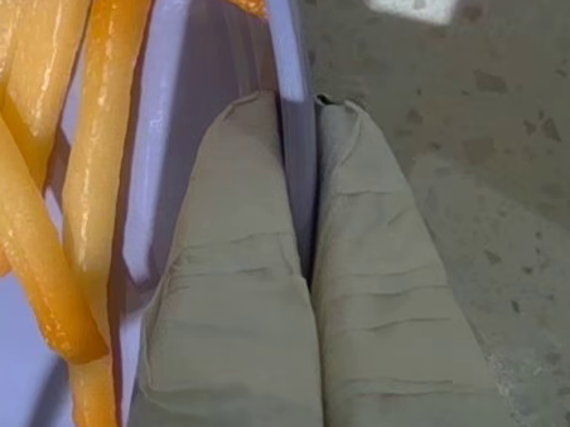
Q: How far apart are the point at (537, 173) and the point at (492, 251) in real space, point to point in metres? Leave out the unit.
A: 0.015
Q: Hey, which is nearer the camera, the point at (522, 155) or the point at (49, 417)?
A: point at (522, 155)
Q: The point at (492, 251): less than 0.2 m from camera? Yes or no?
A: Yes
